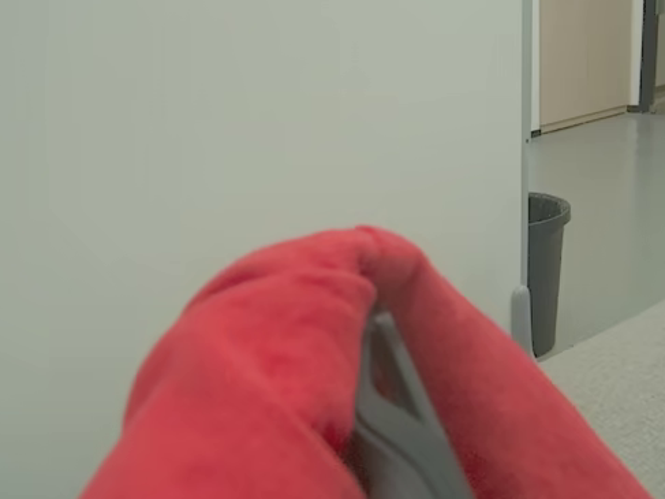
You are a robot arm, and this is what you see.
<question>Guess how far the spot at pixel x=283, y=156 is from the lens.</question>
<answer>88.4 centimetres.</answer>
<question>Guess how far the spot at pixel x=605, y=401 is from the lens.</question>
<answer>60.2 centimetres.</answer>
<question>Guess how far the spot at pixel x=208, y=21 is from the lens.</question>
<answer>78.8 centimetres.</answer>
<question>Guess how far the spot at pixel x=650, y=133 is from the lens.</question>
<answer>351.3 centimetres.</answer>
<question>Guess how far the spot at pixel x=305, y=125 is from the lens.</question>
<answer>89.7 centimetres.</answer>
